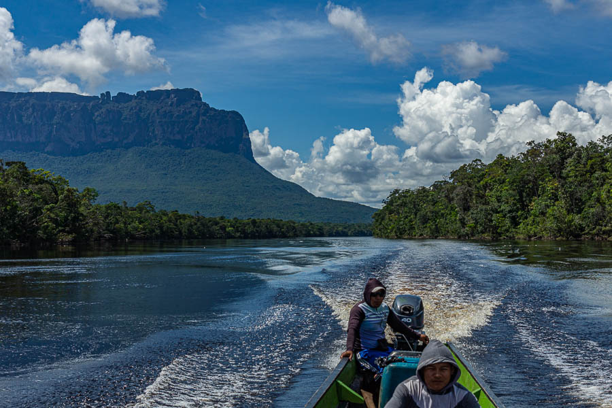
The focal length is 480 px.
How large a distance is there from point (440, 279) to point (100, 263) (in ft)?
88.6

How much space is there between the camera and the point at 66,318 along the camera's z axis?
1630 centimetres

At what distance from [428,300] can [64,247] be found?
59914mm

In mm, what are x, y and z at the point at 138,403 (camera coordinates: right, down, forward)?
(-2943, 3504, 8508)

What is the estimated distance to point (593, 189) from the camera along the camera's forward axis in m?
71.1

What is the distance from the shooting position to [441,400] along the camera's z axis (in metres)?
4.40

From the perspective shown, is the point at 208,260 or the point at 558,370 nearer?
the point at 558,370

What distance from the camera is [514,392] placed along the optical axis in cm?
912

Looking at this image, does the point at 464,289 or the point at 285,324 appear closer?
the point at 285,324

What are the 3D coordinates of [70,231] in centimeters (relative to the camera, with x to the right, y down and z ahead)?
(-3735, 437, 7681)

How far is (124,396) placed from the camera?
8883 mm

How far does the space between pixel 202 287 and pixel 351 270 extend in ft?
37.9

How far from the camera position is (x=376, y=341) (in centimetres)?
777

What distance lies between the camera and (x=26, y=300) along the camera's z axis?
19.8m

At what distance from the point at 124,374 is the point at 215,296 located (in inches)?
452

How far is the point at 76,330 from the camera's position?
1450 centimetres

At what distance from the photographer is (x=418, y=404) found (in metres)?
4.46

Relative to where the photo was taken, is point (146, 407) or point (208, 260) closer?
point (146, 407)

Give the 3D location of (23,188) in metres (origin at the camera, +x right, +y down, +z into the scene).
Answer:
(-38.99, -2.11, 66.88)

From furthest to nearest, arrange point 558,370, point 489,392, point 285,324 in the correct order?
1. point 285,324
2. point 558,370
3. point 489,392

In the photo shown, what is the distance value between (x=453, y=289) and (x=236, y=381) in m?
15.2

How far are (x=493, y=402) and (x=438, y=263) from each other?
3177cm

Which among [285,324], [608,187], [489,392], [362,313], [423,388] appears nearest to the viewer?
[423,388]
